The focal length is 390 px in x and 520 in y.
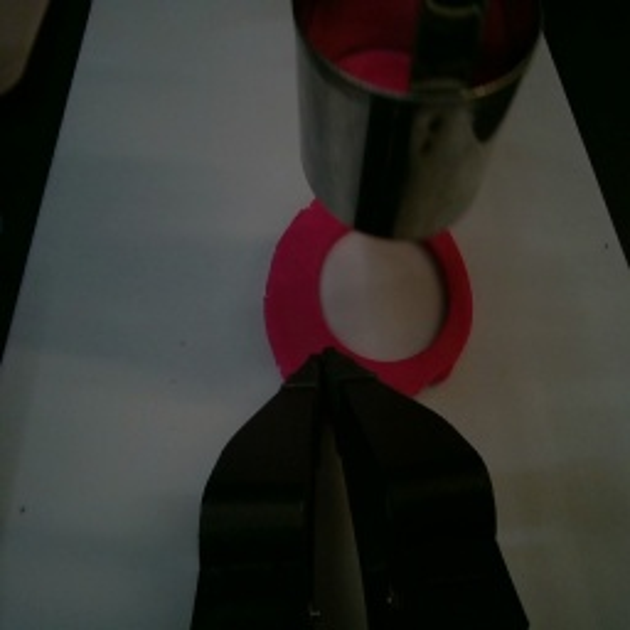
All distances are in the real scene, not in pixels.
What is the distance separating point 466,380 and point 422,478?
3.29 inches

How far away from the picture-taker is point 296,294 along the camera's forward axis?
0.148 m

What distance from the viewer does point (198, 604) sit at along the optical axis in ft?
0.219

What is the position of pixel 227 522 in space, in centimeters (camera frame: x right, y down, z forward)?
(-1.6, 2.8, 7.0)

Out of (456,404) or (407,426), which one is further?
(456,404)

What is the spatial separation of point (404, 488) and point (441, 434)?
0.056 ft

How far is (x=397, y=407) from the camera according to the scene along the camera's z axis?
0.323 feet

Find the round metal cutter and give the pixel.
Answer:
(407, 124)

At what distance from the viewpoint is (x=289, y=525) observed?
70 millimetres

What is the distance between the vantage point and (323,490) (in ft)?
0.426

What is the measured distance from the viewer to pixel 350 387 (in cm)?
11.2

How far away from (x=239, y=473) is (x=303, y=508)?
0.047 ft

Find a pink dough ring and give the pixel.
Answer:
(291, 301)

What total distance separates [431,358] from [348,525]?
2.08 inches

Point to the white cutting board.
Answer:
[148, 247]

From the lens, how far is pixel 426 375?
0.137m

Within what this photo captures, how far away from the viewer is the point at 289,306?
0.147m

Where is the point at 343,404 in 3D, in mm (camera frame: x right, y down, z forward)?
(8, 19, 111)

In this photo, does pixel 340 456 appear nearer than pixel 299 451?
No
